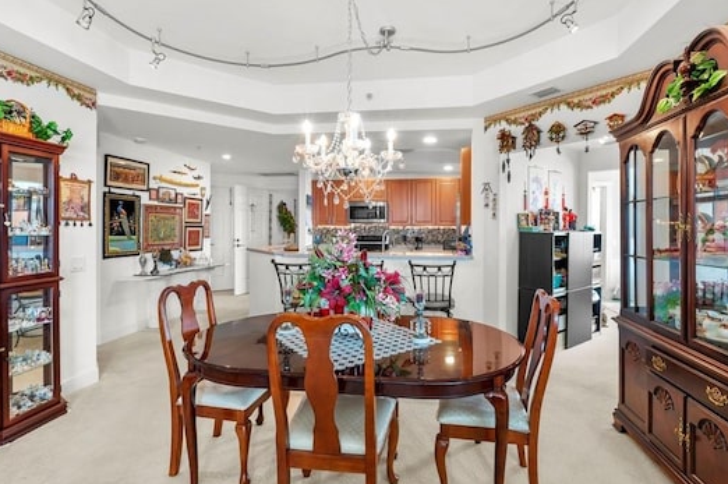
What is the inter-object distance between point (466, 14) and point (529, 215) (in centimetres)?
246

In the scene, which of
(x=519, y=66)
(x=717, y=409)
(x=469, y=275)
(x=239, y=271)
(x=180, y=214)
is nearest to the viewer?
(x=717, y=409)

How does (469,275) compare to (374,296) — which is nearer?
(374,296)

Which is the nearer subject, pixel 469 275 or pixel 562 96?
pixel 562 96

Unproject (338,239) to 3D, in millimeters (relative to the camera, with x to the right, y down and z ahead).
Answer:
(-143, -20, 2293)

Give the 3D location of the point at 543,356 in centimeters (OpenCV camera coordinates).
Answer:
(86, 55, 187)

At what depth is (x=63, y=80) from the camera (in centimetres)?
322

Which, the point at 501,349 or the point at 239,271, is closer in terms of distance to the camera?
the point at 501,349

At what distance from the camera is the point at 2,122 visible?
2585mm

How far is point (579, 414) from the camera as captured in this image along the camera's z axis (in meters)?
2.85

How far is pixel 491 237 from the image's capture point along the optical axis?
4265 millimetres

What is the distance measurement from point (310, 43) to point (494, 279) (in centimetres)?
295

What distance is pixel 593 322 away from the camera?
16.4ft

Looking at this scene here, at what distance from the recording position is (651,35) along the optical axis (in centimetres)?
230

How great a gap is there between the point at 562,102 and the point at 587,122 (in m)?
0.33

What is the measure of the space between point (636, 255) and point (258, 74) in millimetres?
3567

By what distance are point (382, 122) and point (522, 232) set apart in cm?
199

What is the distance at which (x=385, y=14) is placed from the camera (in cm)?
265

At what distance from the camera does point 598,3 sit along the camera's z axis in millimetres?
2449

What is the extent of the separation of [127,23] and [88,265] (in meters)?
2.04

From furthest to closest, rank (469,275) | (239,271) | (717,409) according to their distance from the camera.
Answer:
1. (239,271)
2. (469,275)
3. (717,409)

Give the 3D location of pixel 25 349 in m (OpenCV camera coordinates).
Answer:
(-2.34, 0.74, 2.89)

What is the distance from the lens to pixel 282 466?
1742mm
